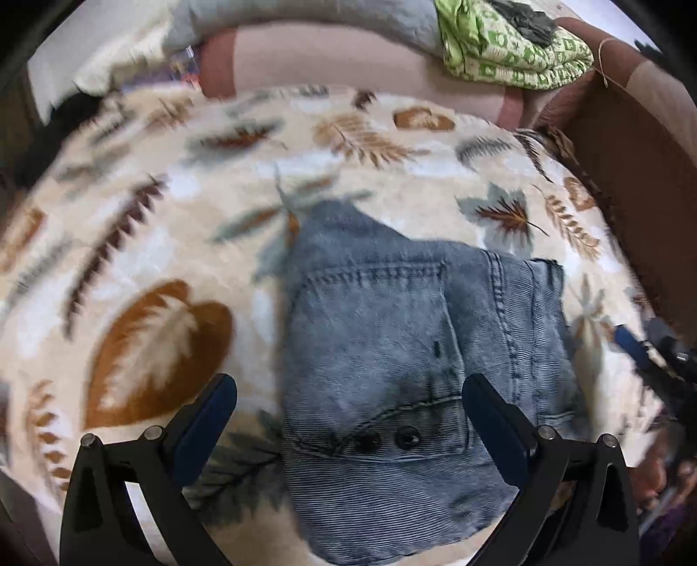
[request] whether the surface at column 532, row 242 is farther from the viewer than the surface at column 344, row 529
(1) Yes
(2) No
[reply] (1)
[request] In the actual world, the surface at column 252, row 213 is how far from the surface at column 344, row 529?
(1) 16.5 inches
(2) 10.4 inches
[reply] (2)
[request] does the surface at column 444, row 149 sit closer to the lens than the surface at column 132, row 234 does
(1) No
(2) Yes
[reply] (1)
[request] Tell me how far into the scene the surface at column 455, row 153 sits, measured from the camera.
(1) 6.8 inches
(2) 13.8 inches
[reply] (2)
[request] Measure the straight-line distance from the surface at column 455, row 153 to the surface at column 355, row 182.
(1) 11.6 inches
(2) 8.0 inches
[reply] (2)
